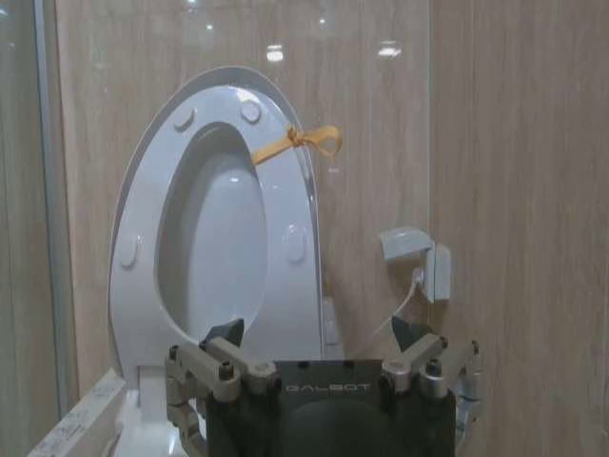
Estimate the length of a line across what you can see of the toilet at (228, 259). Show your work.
Real size ≈ 37.0 cm
Edge pixels: (110, 265), (319, 256)
Apparent size = √((319 - 110)² + (265 - 256)²) = 209 px
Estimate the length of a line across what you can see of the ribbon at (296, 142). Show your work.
Real size ≈ 14.3 cm
Edge pixels: (262, 146), (342, 137)
Apparent size = √((342 - 262)² + (146 - 137)²) = 81 px
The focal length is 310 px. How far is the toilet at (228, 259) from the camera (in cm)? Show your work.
Depth = focal length · real size / apparent size = 310 · 37.0 / 209 = 54.9 cm
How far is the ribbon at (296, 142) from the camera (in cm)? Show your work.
Depth = focal length · real size / apparent size = 310 · 14.3 / 81 = 54.7 cm
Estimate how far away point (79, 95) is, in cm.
87.7
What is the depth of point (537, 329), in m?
0.388
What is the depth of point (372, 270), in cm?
85.8
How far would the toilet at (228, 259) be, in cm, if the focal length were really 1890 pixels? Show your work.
Depth = focal length · real size / apparent size = 1890 · 37.0 / 209 = 334.6 cm
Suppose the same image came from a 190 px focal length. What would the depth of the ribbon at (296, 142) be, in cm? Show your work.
Depth = focal length · real size / apparent size = 190 · 14.3 / 81 = 33.5 cm
